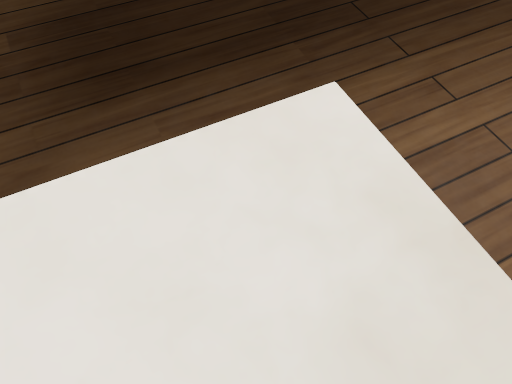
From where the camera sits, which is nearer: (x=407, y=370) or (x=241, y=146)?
(x=407, y=370)

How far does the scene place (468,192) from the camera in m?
1.106

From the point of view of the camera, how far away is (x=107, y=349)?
179mm

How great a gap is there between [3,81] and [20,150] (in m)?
0.315

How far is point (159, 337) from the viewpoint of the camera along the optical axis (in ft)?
0.597

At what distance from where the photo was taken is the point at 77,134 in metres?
1.185

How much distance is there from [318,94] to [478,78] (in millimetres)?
1340

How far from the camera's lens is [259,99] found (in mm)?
1283

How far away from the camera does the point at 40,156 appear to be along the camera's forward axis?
1137 millimetres

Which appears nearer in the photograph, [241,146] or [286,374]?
[286,374]

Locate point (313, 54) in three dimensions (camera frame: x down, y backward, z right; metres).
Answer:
(-0.479, -1.412, 0.200)

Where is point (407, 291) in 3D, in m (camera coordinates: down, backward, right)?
(0.048, -0.197, 0.074)

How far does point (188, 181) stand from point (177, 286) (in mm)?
62

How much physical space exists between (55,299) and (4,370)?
3.4 centimetres

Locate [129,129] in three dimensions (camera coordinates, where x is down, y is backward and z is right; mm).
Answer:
(-185, -1200, -375)

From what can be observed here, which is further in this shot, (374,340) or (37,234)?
(37,234)

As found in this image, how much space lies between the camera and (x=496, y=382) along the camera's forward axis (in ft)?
0.575

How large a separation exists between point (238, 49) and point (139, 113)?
16.96 inches

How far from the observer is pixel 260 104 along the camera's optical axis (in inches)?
50.04

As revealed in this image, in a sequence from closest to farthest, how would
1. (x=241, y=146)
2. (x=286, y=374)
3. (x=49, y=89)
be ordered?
(x=286, y=374)
(x=241, y=146)
(x=49, y=89)

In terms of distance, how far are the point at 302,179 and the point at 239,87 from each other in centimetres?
113.2

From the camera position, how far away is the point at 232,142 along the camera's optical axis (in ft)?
0.806

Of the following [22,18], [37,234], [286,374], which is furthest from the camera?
[22,18]
